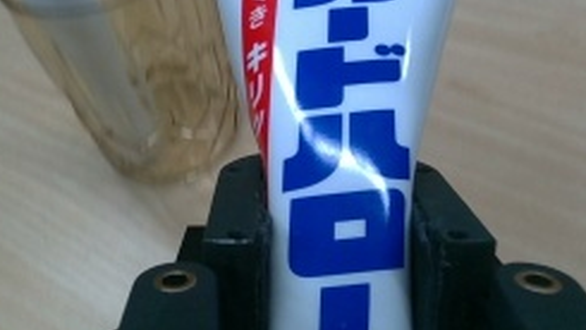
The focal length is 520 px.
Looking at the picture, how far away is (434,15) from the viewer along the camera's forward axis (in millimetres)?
92

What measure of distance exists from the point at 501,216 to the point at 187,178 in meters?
0.139

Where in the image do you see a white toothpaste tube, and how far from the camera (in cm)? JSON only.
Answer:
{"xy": [336, 154], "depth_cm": 8.6}

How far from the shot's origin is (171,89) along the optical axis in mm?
210

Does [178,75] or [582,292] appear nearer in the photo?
[582,292]

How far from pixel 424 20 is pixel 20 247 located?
0.210 m

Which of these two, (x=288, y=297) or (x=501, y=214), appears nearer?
(x=288, y=297)

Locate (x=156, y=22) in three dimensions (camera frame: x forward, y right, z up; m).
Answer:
(0.185, -0.049, 0.051)

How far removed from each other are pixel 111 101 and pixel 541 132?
191mm

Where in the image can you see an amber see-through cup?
(132,58)

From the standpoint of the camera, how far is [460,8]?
0.990 ft

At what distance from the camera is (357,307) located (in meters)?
0.081

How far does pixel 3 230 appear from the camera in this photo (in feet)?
0.774

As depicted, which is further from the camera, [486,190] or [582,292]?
[486,190]

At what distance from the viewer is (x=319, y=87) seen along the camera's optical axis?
8.8 centimetres

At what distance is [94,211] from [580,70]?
0.247 m

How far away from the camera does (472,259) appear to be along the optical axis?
0.073 meters

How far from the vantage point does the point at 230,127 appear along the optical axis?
9.69 inches

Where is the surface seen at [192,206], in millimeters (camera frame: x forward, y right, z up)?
(234, -45, -19)
